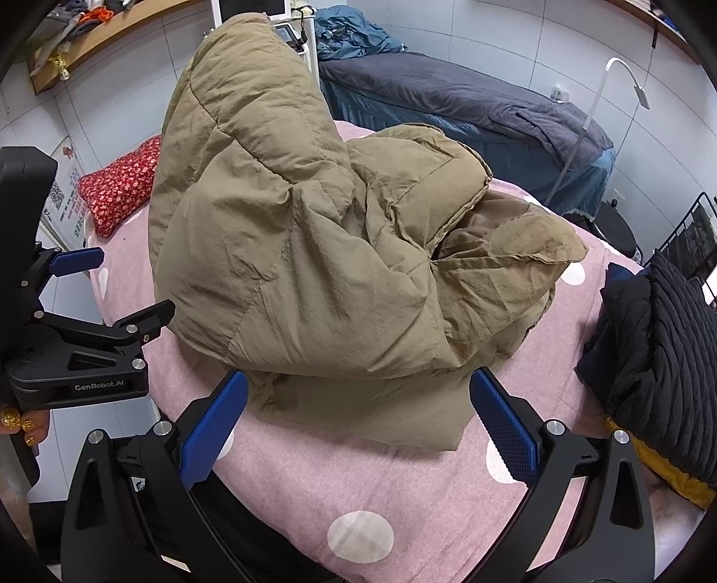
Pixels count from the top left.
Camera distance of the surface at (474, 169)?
18.7 centimeters.
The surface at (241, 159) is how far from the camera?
14.6 centimeters.
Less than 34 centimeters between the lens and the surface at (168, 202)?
Yes.
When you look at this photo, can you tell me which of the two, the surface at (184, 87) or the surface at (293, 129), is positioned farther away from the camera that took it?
The surface at (184, 87).
